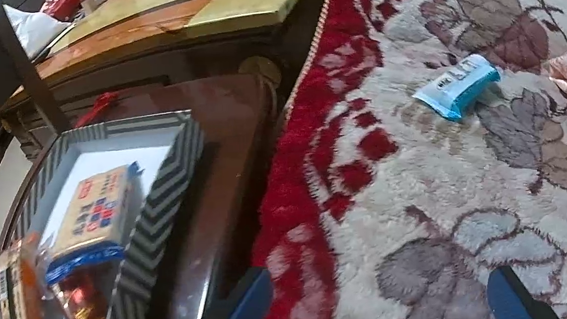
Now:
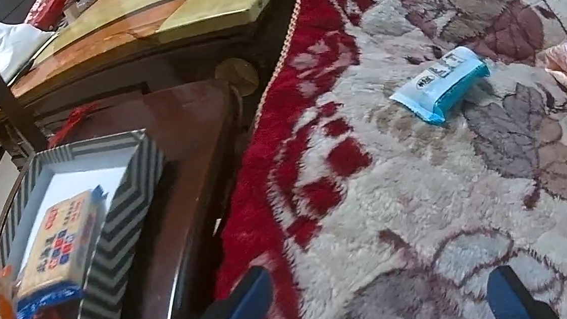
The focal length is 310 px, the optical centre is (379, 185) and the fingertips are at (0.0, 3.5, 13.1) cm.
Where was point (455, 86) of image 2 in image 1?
[470, 88]
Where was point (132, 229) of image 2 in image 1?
[174, 199]
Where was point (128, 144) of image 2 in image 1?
[171, 124]
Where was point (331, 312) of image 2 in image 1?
[363, 274]
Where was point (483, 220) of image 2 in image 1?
[494, 201]
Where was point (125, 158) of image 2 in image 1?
[168, 135]
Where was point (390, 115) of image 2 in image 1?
[412, 111]
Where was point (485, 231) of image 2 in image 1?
[496, 210]
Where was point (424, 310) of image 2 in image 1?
[446, 273]
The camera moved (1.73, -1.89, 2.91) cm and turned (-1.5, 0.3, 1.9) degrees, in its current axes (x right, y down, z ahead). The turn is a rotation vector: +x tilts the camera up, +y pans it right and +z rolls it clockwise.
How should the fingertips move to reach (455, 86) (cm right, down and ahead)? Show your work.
Same point in image 1: (470, 88)
Lens distortion: too large to triangulate
Depth: about 22.5 cm
Right of the camera: about 5.9 cm
Down from the camera: about -7.7 cm
From the fingertips = (right, down, depth) - fingertips = (5.9, -7.7, 22.5) - (0.0, 3.5, 13.1) = (5.9, -11.2, 9.4) cm
Would the fingertips close on that exact spot? no
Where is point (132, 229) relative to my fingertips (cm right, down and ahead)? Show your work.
Same point in image 1: (174, 199)
Lens distortion: too large to triangulate
Depth: about 15.8 cm
Right of the camera: about -16.6 cm
Down from the camera: about 2.9 cm
From the fingertips = (right, down, depth) - fingertips = (-16.6, 2.9, 15.8) - (0.0, 3.5, 13.1) = (-16.6, -0.6, 2.7) cm
Would the fingertips close on that exact spot? no
